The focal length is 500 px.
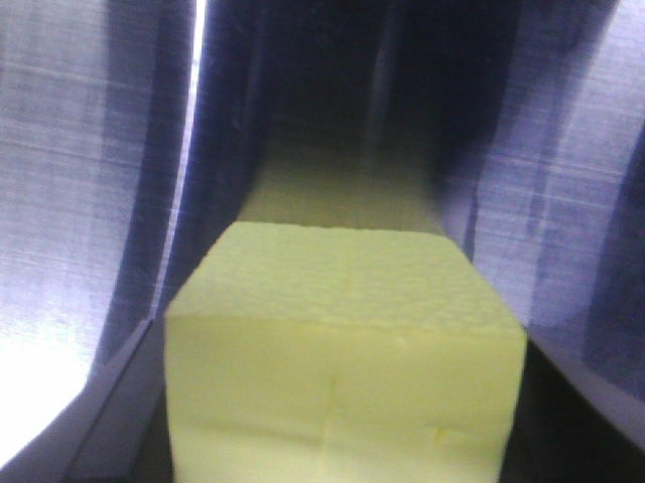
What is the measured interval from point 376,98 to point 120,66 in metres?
0.067

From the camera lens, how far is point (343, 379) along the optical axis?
0.071m

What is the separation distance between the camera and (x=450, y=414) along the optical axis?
7.4cm

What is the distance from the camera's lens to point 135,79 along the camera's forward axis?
132 millimetres

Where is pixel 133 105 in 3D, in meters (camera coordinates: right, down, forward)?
(-0.050, -0.032, 0.134)

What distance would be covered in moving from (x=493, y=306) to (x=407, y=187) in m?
0.060

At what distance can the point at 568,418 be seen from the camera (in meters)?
0.076

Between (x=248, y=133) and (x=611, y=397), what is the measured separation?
0.327ft

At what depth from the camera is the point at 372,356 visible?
71 millimetres

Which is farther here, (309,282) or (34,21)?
(34,21)

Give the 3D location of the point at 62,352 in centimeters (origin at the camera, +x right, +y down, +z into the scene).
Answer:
(-7.9, 3.9, 15.5)

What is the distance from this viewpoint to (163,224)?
0.467ft

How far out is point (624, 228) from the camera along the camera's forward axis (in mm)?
135

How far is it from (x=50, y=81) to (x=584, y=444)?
0.472ft

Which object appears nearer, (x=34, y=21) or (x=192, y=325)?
(x=192, y=325)

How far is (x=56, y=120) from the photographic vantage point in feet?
0.450

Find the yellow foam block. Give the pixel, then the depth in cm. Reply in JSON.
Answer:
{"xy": [343, 351], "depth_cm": 7.1}
